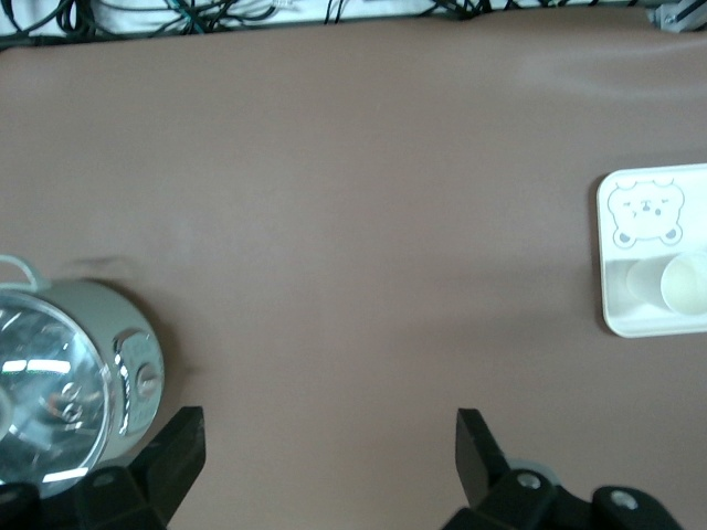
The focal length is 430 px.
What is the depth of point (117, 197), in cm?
58.0
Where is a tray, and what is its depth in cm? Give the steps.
Pixel: (607, 254)
Edge pixels: (651, 168), (651, 336)
Apparent span = 336 - 168 = 168 px
Real span: about 22.4 cm
Distance = focal length * real span / apparent span = 430 * 22.4 / 168 = 57.3 cm
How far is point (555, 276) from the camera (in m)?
0.575
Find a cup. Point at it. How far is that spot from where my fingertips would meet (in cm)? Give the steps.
Where the fingertips would meet: at (330, 431), depth: about 16.4 cm
Cup: at (687, 283), depth: about 48.8 cm
Ahead = object depth - fingertip depth = 48.8 - 16.4 = 32.4 cm
Right of the fingertips: about 39.0 cm
Down from the fingertips: about -4.7 cm
Distance = sqrt(ahead^2 + right^2 + down^2) = sqrt(32.4^2 + 39.0^2 + (-4.7)^2) = 50.9 cm
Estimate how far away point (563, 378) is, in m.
0.579
